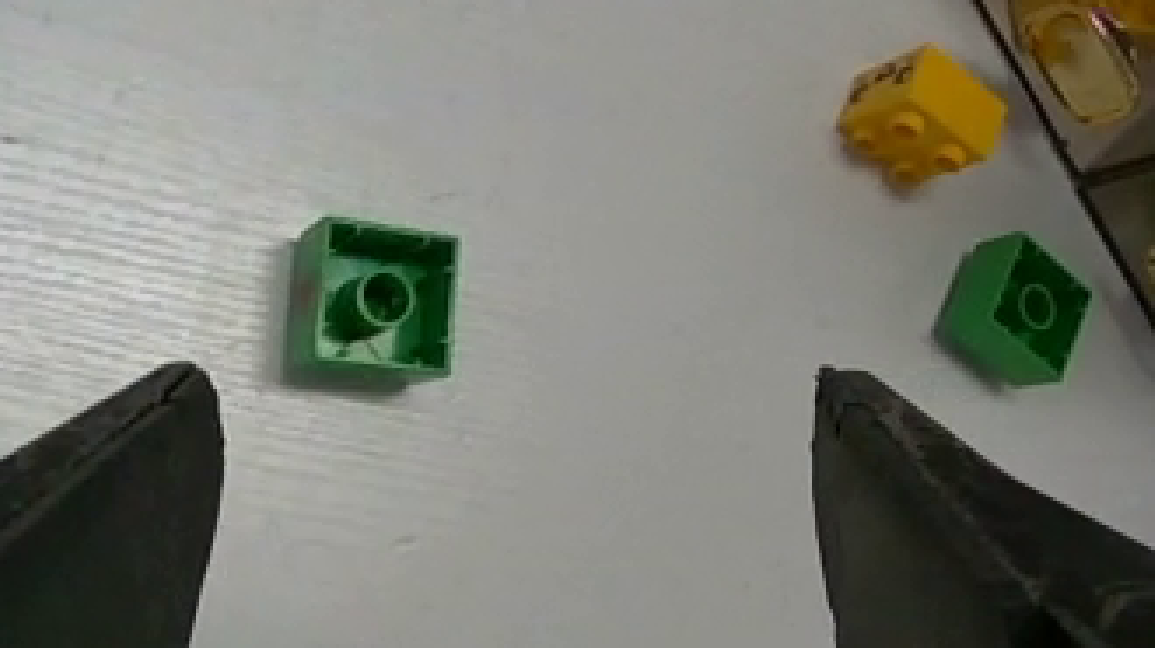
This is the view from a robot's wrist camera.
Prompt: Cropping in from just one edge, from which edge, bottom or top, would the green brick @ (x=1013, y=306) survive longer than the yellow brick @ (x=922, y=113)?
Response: top

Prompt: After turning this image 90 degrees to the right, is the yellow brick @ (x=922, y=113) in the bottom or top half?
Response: bottom

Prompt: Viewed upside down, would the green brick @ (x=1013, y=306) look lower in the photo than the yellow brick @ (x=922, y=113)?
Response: no

